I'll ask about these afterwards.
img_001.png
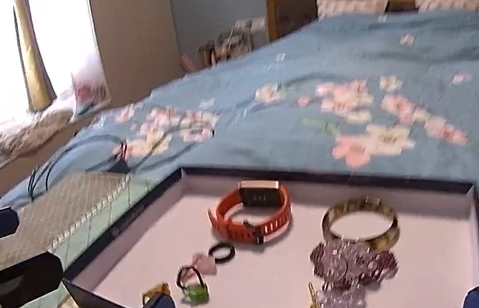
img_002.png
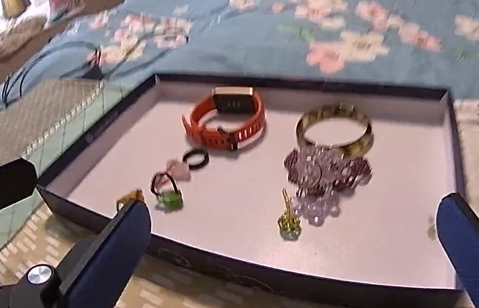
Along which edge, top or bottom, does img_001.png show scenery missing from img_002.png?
top

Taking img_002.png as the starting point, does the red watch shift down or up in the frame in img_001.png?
down

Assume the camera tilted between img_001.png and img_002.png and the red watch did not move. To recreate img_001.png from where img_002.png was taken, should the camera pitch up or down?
up

